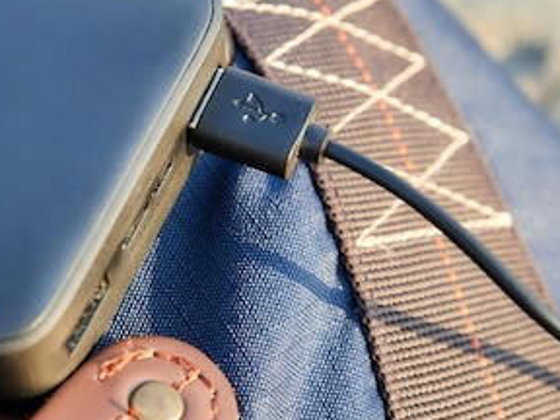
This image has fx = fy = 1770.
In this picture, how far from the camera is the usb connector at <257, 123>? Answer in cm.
Roughly 30.6 cm.
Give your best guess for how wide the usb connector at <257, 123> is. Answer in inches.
The usb connector at <257, 123>: about 0.6 in.
